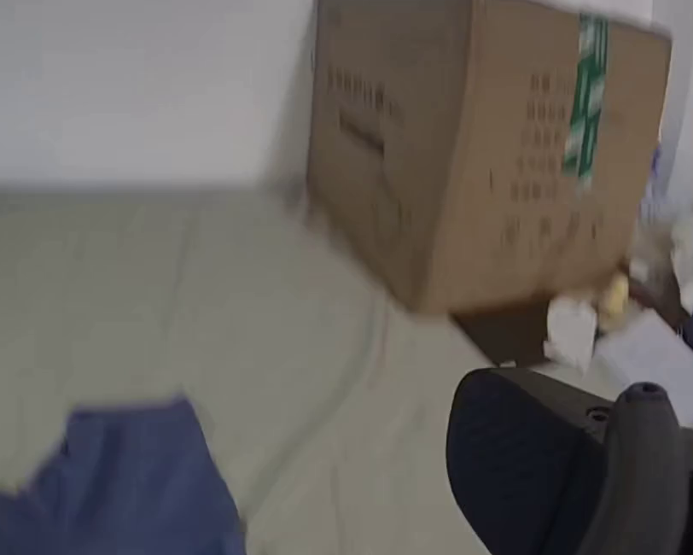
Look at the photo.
Input: Tell me whether the spot at (425, 212) is closer to the camera than the spot at (200, 124).
Options: No | Yes
Output: Yes
Input: Tell me whether the spot at (470, 75) is closer to the camera than the spot at (373, 495).
Options: Yes | No
Output: No
Input: Tell me whether the spot at (197, 214) is closer to the camera than the spot at (66, 233).
Options: No | Yes
Output: No
